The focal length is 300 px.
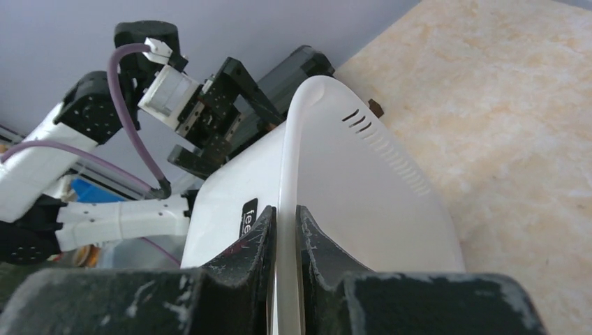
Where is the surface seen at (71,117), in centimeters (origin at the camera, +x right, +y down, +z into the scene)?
(-26.4, -6.1, 35.1)

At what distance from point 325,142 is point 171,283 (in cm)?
20.6

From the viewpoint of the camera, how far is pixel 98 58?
610mm

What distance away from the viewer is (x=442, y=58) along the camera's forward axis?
602 mm

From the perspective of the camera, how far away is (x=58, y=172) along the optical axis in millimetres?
394

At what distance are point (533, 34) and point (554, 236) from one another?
365 millimetres

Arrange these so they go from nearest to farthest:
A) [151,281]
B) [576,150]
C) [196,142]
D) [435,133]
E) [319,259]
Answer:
[151,281] → [319,259] → [196,142] → [576,150] → [435,133]

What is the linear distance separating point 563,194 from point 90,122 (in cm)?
60.8

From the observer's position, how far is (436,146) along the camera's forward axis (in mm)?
520

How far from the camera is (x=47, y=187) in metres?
0.402

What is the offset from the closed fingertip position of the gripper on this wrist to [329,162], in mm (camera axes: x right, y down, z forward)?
(30, -26, 89)

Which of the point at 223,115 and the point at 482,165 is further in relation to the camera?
the point at 482,165

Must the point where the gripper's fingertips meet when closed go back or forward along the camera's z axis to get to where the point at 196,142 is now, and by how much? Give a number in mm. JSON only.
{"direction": "forward", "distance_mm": 222}

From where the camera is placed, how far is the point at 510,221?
40.8cm

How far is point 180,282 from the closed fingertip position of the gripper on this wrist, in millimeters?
116

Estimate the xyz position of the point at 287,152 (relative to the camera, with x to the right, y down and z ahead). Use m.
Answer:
(-0.005, -0.009, 0.158)

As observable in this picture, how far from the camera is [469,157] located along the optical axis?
1.574 ft

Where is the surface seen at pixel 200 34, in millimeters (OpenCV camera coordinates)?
(-208, -292, 649)

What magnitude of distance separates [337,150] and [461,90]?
0.423 meters

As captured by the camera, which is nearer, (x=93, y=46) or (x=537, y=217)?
(x=537, y=217)

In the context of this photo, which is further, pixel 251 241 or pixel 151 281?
pixel 251 241

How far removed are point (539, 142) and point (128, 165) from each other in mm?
873

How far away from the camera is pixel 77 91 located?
1.177 ft

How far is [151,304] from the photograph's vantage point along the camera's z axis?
0.032 meters

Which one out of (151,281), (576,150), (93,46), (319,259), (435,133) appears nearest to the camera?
(151,281)

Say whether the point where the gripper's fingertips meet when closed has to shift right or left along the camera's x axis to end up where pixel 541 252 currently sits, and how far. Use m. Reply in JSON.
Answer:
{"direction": "right", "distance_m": 0.312}

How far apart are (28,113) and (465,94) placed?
875 mm
